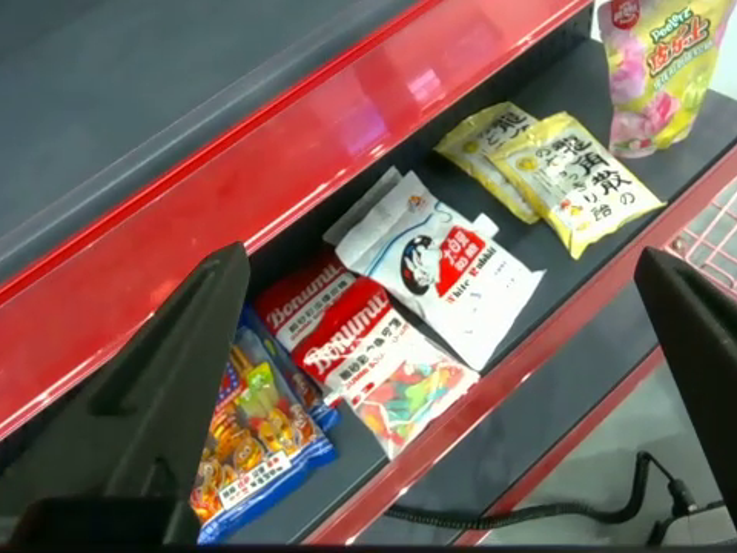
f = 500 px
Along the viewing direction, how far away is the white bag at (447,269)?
roughly 22 inches

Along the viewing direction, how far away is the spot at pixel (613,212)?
roughly 22 inches

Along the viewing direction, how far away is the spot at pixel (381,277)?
roughly 22 inches

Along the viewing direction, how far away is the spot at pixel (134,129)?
roughly 8 inches

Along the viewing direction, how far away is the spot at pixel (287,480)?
roughly 20 inches

